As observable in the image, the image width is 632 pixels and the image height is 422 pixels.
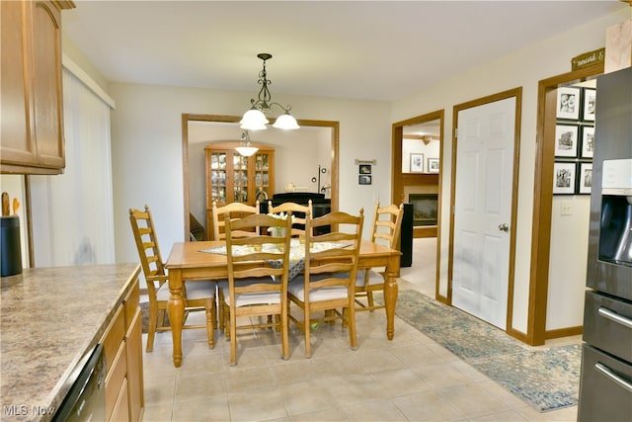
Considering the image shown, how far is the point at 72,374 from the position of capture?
2.89 feet

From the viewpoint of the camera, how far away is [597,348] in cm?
178

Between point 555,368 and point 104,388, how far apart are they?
278cm

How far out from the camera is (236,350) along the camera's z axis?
2811 mm

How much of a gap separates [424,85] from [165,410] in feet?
12.8

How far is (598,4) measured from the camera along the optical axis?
2.28 metres

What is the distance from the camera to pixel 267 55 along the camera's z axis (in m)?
3.21

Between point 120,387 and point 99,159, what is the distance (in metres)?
2.76

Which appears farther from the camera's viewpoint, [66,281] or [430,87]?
[430,87]

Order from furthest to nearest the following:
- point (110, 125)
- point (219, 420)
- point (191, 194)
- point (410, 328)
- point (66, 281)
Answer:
point (191, 194) > point (110, 125) > point (410, 328) > point (219, 420) > point (66, 281)

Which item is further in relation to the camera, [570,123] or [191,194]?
[191,194]

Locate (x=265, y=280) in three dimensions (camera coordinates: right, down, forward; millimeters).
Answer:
(-412, 560, 3066)

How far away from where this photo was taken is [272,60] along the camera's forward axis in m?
3.36

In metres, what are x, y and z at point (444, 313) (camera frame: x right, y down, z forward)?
(1.26, 1.01, 3.71)

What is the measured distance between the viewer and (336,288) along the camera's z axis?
114 inches

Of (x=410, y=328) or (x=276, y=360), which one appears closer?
(x=276, y=360)

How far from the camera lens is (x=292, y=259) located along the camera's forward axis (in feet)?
9.12

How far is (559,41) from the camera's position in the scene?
2.75 m

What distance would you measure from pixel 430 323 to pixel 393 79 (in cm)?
249

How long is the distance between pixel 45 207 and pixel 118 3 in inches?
52.9

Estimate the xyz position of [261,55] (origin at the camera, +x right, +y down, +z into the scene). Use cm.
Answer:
(-46, -131, 321)

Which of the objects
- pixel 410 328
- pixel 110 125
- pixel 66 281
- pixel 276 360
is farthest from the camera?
pixel 110 125

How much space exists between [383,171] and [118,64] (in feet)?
10.9
